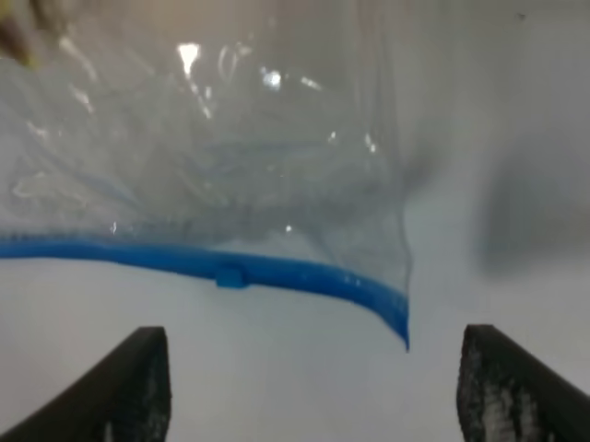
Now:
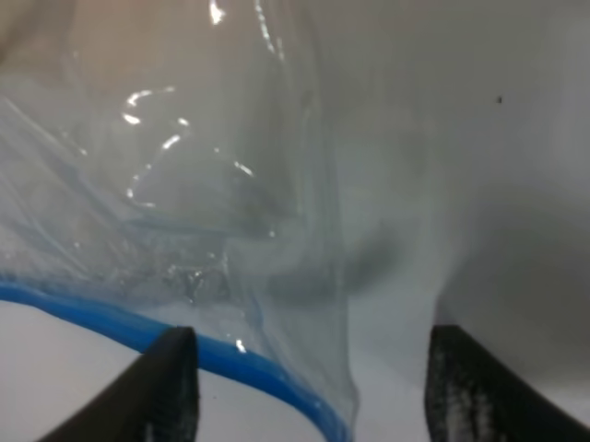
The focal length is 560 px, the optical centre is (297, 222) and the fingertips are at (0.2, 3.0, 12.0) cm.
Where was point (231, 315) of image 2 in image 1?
[294, 235]
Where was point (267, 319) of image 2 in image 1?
[327, 231]
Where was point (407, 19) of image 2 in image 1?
out of view
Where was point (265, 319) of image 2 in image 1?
[325, 230]
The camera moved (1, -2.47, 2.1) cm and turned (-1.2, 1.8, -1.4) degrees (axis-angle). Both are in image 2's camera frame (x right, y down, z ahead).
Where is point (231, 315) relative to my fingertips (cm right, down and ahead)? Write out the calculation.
In image 1: (294, 235)
Lens distortion: small
With the camera's turn undone = (294, 235) rotated by (1.2, -1.8, 1.4) degrees = (276, 223)
Parallax in y = 223 − 315 = -92 px
Pixels from centre = 223 − 222 = 1 px
Depth = (focal length × move down − pixels from centre × move ahead) ÷ parallax = (560 × (-2.47) − 1 × 2.1) ÷ (-92) = (-1383.2 − 2.1) ÷ (-92) = -1385.3 ÷ (-92) = 15.1 cm
Right of the camera = (x − centre x) × depth ÷ focal length = (231 − 297) × 15.1 ÷ 560 = -1.8 cm
Down from the camera = (y − centre y) × depth ÷ focal length = (315 − 222) × 15.1 ÷ 560 = 2.5 cm
Offset = (right, down, depth) − fingertips = (-1.8, 2.5, 15.1) − (0.2, 3.0, 12.0) = (-2.0, -0.5, 3.1) cm
If I closed now, would that point be between the fingertips? no
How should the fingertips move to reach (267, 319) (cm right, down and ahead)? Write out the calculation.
In image 1: (327, 231)
Lens distortion: small
With the camera's turn undone = (327, 231) rotated by (1.2, -1.8, 1.4) degrees = (309, 220)
Parallax in y = 220 − 319 = -99 px
Pixels from centre = 220 − 222 = -2 px
Depth = (focal length × move down − pixels from centre × move ahead) ÷ parallax = (560 × (-2.47) − (-2) × 2.1) ÷ (-99) = (-1383.2 − (-4.2)) ÷ (-99) = -1379 ÷ (-99) = 13.9 cm
Right of the camera = (x − centre x) × depth ÷ focal length = (267 − 297) × 13.9 ÷ 560 = -0.7 cm
Down from the camera = (y − centre y) × depth ÷ focal length = (319 − 222) × 13.9 ÷ 560 = 2.4 cm
Offset = (right, down, depth) − fingertips = (-0.7, 2.4, 13.9) − (0.2, 3.0, 12.0) = (-0.9, -0.6, 1.9) cm
If I closed now, would that point be between the fingertips? no
